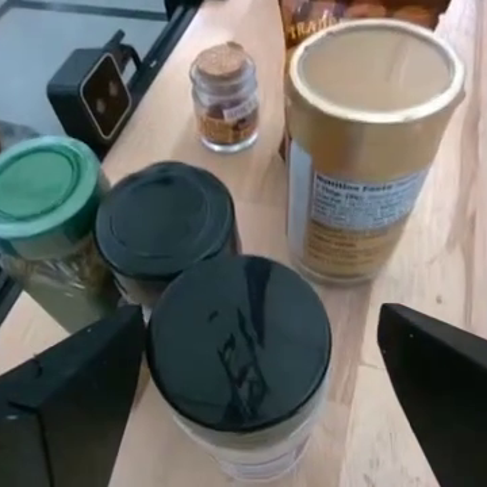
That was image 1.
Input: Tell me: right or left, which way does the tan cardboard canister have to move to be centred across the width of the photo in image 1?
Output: left
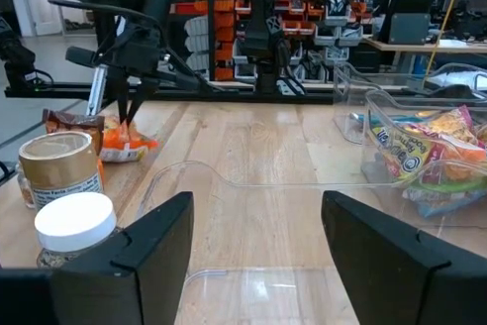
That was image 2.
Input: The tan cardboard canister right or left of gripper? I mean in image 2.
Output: left
